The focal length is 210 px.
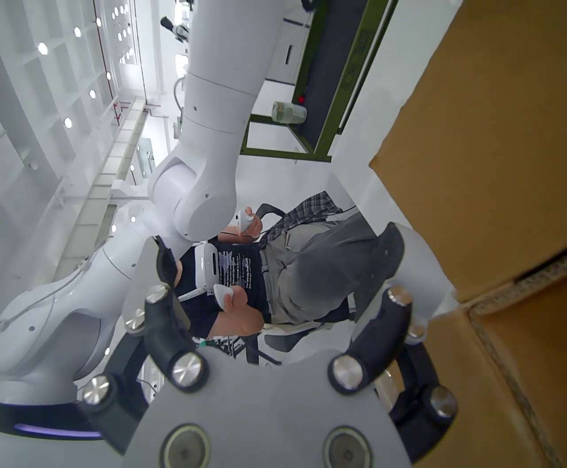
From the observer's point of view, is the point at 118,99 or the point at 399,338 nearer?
the point at 399,338

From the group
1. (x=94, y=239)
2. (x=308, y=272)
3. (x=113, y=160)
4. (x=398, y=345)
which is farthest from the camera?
(x=113, y=160)

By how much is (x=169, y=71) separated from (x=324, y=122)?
6.310 m

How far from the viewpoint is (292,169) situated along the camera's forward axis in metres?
2.055

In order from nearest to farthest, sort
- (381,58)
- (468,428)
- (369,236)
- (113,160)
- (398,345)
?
1. (398,345)
2. (468,428)
3. (381,58)
4. (369,236)
5. (113,160)

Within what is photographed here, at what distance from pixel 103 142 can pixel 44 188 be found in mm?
2027

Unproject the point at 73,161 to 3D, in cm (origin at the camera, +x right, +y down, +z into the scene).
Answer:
(-448.6, -145.7, 447.1)

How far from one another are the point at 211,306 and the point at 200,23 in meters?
0.727

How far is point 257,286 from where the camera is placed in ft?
2.684

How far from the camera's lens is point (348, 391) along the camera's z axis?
0.162ft

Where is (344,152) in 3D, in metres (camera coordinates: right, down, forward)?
(0.143, -0.151, 0.427)

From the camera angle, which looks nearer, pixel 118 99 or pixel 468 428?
pixel 468 428

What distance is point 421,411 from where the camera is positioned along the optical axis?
0.188ft

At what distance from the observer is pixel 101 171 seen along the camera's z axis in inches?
193.62

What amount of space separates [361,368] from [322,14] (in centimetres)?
103.2

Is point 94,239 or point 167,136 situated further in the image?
point 167,136

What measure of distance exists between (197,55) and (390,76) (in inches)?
11.30

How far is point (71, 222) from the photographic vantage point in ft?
13.314

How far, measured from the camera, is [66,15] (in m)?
3.785

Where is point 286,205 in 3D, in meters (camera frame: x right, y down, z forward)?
(0.108, -0.200, 2.043)

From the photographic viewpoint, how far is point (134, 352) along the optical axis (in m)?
0.072

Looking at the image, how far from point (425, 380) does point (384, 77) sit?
0.404 m

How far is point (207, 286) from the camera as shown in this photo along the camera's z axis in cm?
68.1
